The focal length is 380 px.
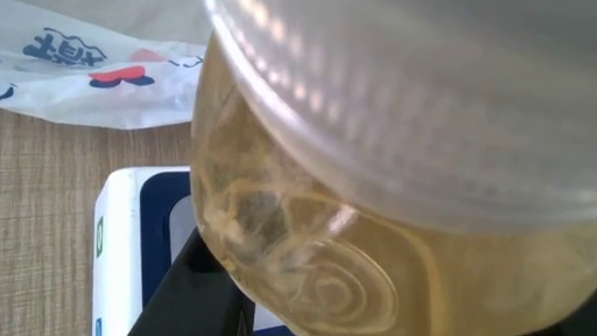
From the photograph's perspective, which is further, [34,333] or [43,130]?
[43,130]

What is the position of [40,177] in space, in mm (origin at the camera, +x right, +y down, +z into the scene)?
(-131, 5, 204)

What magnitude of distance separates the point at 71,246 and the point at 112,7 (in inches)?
6.23

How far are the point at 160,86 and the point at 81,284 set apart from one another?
0.105m

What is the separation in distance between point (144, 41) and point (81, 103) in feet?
0.318

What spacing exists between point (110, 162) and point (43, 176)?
0.103ft

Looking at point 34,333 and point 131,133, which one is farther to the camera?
point 131,133

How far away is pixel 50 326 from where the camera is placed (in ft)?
0.594

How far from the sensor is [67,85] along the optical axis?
0.180m

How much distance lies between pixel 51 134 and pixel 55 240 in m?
0.059

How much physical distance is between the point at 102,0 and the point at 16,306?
0.621ft

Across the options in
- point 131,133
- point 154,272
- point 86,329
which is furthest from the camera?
point 131,133

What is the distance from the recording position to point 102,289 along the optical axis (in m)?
0.166

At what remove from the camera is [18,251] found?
188mm

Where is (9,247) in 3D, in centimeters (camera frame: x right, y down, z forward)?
(-13.3, 3.7, 18.7)

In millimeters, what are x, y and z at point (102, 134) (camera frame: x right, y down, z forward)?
(-111, -19, 227)

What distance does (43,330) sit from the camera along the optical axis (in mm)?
179

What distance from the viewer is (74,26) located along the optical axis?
24.1cm

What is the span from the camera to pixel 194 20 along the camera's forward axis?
0.943 ft

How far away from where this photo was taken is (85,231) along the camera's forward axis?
0.666 ft

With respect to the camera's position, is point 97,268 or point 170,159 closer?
point 97,268

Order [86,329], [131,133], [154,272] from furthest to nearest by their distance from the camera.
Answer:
[131,133], [86,329], [154,272]

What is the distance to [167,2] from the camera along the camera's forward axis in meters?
0.283
